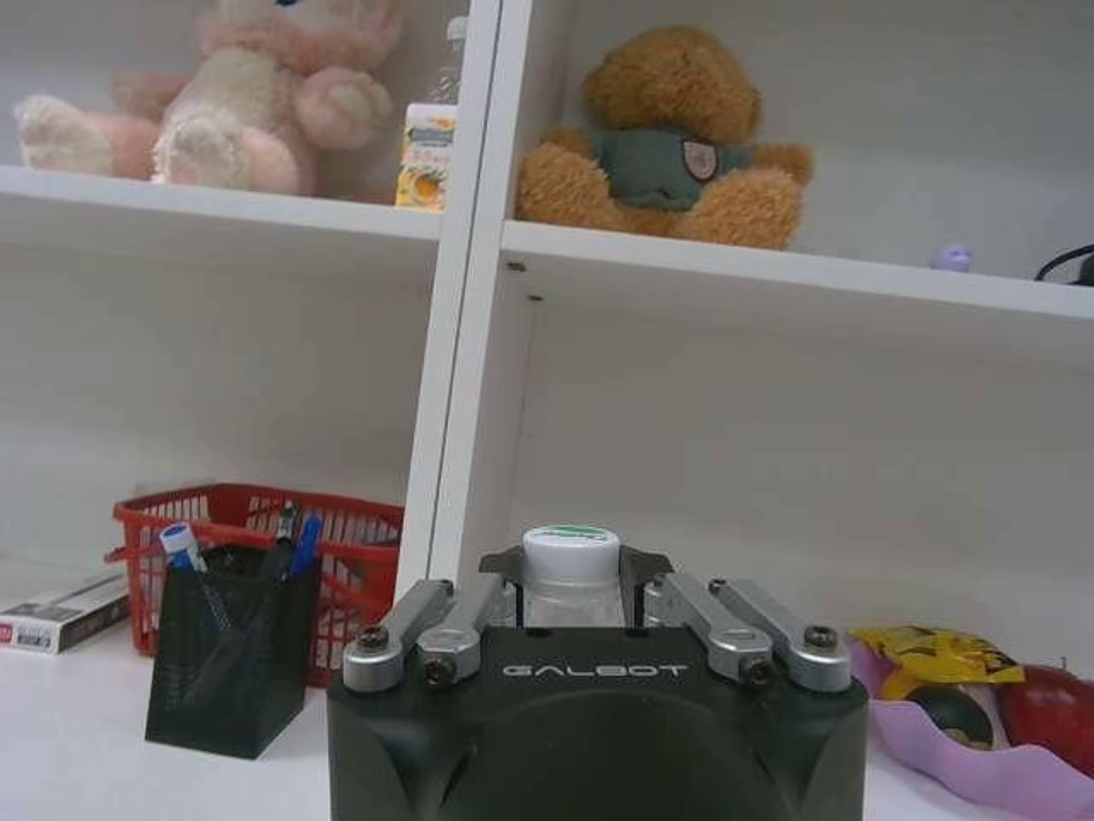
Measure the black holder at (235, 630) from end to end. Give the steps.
Actual span ~ 13.2 cm
Edges: (219, 753), (246, 548)
Span in the image = sqrt((246 - 219)**2 + (753 - 548)**2) = 207 px
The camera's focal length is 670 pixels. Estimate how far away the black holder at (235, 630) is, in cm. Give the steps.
Distance = focal length * actual span / span in the image = 670 * 13.2 / 207 = 42.7 cm
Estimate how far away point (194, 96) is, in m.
0.532
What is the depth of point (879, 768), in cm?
49.1
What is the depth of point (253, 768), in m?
0.390
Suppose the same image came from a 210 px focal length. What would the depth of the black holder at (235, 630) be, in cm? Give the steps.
Distance = focal length * actual span / span in the image = 210 * 13.2 / 207 = 13.4 cm
